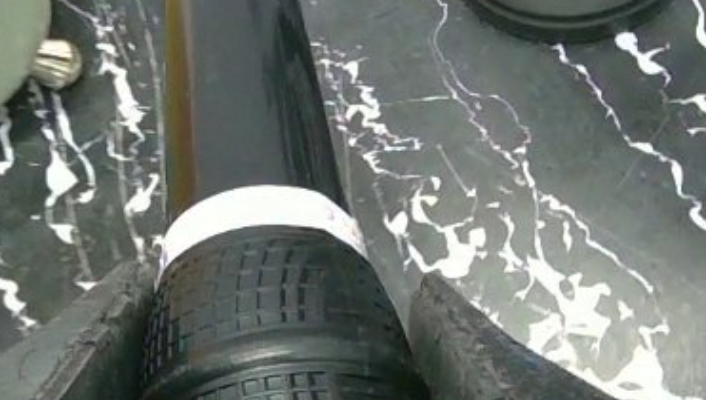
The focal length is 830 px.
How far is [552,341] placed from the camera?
1.076ft

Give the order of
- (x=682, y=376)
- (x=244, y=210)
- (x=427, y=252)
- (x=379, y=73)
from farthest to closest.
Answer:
(x=379, y=73), (x=427, y=252), (x=682, y=376), (x=244, y=210)

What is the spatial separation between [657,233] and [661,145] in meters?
0.038

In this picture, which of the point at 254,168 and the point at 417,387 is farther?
the point at 254,168

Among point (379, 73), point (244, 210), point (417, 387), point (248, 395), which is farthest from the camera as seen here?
point (379, 73)

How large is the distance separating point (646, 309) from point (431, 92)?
0.130 metres

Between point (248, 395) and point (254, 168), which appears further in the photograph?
point (254, 168)

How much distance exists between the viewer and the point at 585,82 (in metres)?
0.364

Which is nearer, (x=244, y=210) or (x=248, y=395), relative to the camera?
(x=248, y=395)

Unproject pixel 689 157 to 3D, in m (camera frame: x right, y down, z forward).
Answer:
(0.136, -0.017, 0.343)

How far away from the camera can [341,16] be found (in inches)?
15.81

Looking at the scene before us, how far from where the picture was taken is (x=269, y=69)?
16.0cm

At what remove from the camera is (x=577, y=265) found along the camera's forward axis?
33.6 centimetres

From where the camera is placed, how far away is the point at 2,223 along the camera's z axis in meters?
0.400

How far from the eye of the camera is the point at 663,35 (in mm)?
364

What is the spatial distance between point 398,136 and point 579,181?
0.080 meters

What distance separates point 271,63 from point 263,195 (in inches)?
1.35

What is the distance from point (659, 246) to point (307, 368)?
26.2cm

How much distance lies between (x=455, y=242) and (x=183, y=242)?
0.744 ft

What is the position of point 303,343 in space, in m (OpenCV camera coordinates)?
(-0.007, 0.019, 0.107)

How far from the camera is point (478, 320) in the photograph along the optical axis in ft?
0.380

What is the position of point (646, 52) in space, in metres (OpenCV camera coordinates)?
(0.125, -0.064, 0.363)

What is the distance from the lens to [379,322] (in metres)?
0.119
